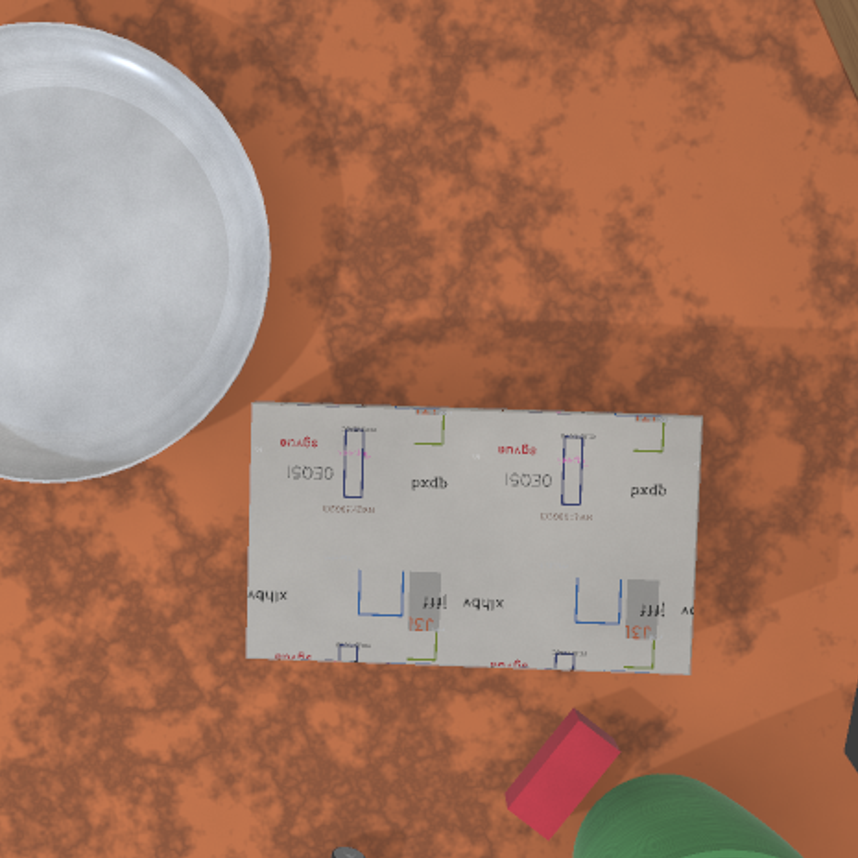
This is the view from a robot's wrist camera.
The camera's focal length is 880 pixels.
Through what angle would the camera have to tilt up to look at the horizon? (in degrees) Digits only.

88

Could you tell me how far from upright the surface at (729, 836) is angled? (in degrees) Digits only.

3

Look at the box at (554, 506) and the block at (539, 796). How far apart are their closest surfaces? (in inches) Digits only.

1

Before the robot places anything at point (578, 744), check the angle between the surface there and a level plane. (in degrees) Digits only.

0

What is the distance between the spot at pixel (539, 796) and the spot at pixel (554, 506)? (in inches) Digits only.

5

